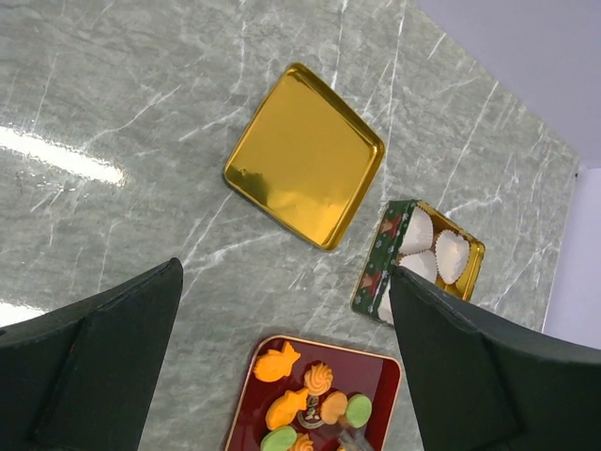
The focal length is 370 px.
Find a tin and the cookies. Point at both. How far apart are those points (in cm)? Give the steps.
Tin: pixel (374, 274), depth ≈ 49.0 cm
Cookies: pixel (293, 410), depth ≈ 44.5 cm
Difference in the image plane ≈ 19.2 cm
Depth difference = 49.0 - 44.5 = 4.5 cm
Total distance = sqrt(difference in the image plane^2 + depth difference^2) = sqrt(19.2^2 + 4.5^2) = 19.7 cm
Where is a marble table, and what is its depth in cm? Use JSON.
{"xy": [113, 113], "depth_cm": 35.4}
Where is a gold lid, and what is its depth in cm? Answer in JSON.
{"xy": [305, 169], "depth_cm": 46.0}
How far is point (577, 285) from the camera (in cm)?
78.5
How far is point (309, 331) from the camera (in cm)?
47.3
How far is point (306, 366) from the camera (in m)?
0.47
